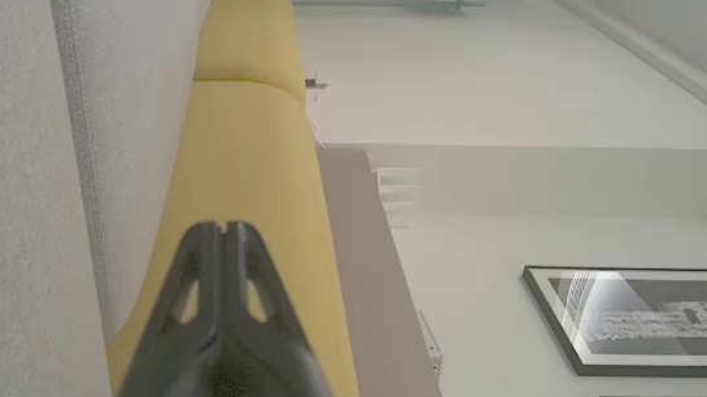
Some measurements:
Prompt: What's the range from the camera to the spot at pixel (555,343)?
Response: 1.9 m

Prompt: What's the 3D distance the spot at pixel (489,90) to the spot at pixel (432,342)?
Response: 1.3 m

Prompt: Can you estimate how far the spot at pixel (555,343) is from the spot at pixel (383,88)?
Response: 1.2 m

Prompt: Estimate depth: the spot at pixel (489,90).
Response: 2.7 m

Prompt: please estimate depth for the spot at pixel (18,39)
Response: 0.3 m

